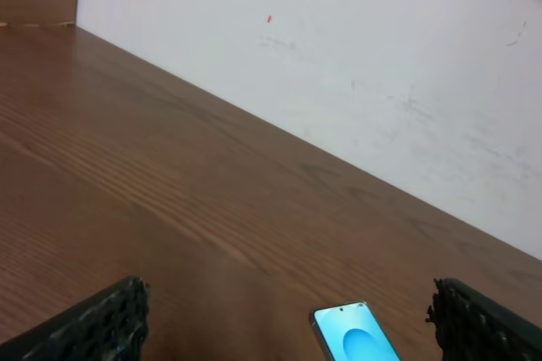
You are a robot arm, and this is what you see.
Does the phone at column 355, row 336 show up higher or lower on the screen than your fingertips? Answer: In the 2D image, the phone at column 355, row 336 appears lower than the fingertips.
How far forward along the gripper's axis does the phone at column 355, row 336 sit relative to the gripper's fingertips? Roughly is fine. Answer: Approx. 13cm.
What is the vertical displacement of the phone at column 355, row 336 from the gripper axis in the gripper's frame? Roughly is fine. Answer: Jog 18cm down.
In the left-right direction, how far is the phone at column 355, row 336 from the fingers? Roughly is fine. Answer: Approximately 6cm to the right.
